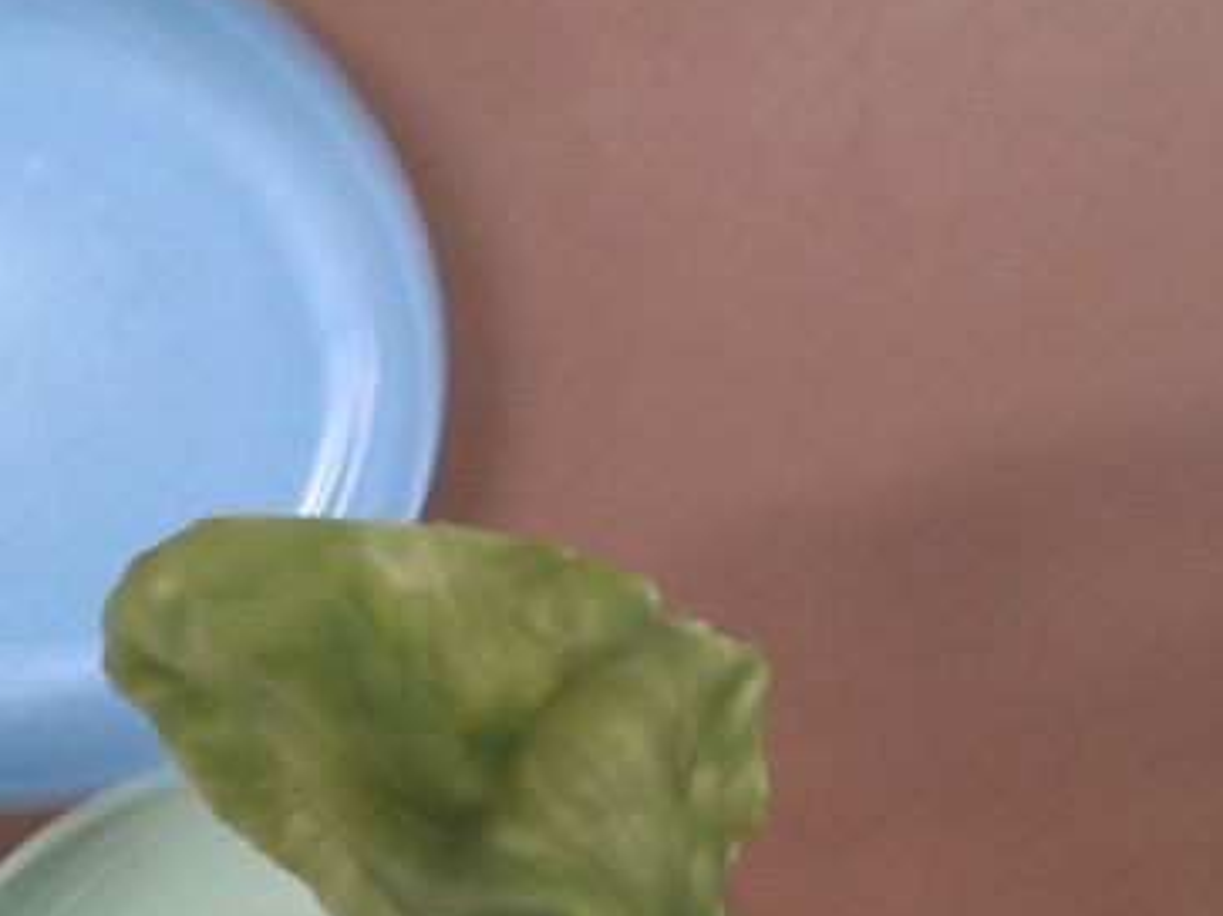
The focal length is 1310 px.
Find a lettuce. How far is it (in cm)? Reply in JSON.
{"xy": [463, 725], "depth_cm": 14.6}
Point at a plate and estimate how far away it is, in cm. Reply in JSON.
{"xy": [28, 267], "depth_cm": 29.0}
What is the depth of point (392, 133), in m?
0.305
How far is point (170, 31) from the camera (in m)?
0.286
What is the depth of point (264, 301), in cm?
29.8
